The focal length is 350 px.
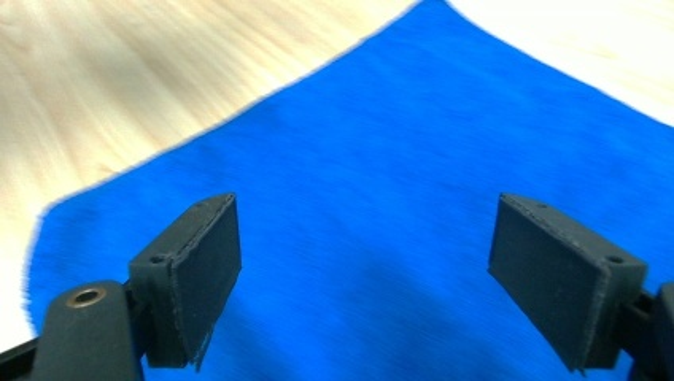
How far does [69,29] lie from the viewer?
0.255 meters

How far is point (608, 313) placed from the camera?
0.213 ft

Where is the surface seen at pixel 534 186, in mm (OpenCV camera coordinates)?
(97, -2, 167)

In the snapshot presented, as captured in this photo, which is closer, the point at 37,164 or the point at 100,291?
the point at 100,291

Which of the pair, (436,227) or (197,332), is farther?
(436,227)

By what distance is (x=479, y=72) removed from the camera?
0.699 ft

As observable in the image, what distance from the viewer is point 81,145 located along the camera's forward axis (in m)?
0.193

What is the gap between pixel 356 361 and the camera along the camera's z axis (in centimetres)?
13.0

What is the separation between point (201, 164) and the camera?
180 mm

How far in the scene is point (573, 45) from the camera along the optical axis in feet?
0.747

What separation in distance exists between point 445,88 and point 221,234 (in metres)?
0.170

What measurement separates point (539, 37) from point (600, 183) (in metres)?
0.122

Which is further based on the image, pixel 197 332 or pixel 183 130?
pixel 183 130

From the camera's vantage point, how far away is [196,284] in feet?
0.233

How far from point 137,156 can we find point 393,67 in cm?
16.0

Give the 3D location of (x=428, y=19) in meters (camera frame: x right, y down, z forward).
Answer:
(0.066, -0.122, 0.243)

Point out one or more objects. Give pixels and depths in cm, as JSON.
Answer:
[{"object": "cloth", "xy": [374, 159], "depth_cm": 18.0}]

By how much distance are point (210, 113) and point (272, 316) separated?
0.126 m
